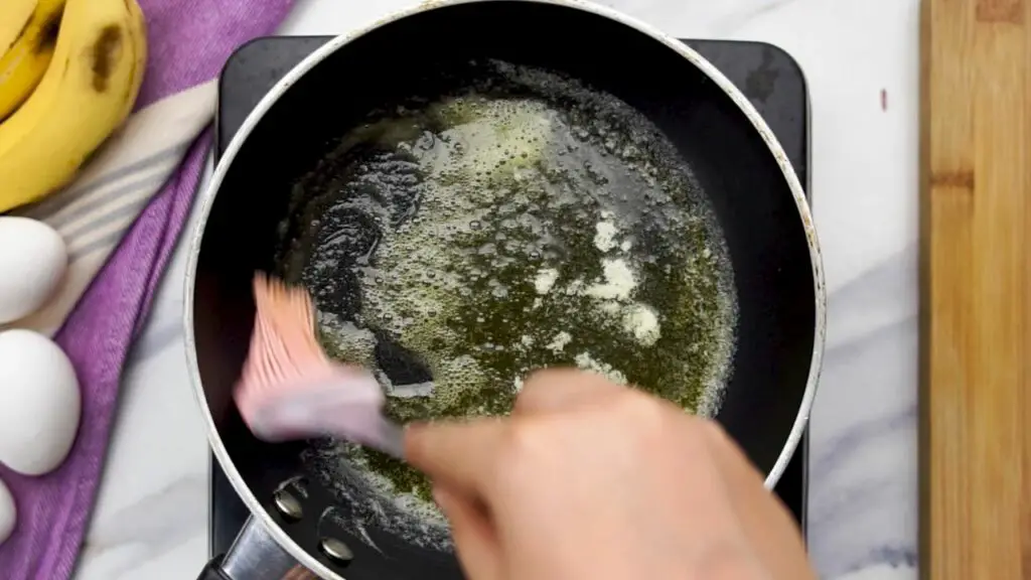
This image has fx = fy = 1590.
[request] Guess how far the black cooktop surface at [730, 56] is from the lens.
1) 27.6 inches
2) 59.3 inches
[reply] 1
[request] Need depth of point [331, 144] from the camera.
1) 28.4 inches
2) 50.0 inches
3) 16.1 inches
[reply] 1
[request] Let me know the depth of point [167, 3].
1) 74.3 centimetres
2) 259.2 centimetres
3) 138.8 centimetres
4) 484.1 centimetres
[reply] 1
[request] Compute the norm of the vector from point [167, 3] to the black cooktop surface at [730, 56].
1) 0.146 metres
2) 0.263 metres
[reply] 2
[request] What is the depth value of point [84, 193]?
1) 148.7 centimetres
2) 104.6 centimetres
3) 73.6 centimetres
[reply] 3
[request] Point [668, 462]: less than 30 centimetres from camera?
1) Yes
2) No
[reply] 2
